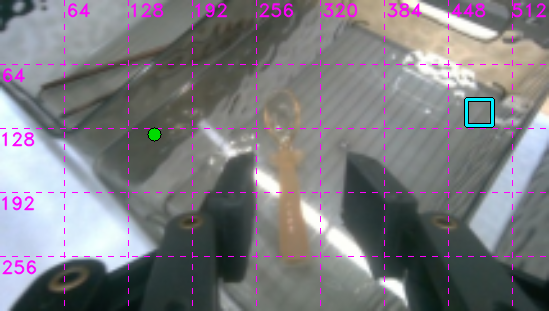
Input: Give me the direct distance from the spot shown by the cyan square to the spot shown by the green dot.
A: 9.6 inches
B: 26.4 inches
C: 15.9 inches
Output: A
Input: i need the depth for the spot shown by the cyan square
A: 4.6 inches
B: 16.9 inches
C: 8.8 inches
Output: C
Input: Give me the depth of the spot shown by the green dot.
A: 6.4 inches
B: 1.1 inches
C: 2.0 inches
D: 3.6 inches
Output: A
